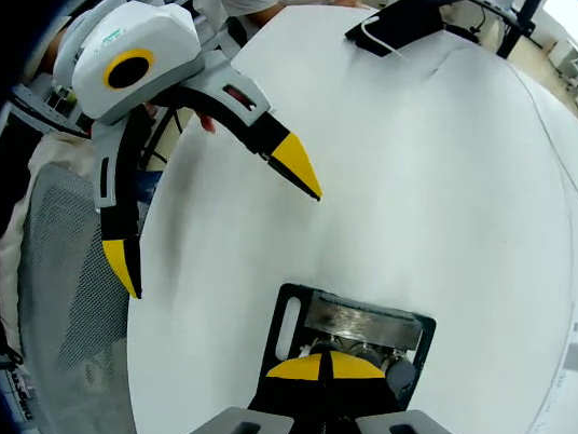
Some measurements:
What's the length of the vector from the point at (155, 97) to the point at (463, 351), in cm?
31.9 centimeters
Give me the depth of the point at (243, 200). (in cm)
It's roughly 21.4 centimeters from the lens.
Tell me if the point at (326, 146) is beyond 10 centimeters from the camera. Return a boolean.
true
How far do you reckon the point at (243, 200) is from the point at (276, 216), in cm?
Around 3.8 centimeters, point to point.
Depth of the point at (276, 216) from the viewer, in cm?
I'd estimate 20.3 centimeters.
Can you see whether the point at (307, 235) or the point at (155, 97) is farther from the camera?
The point at (307, 235) is further.
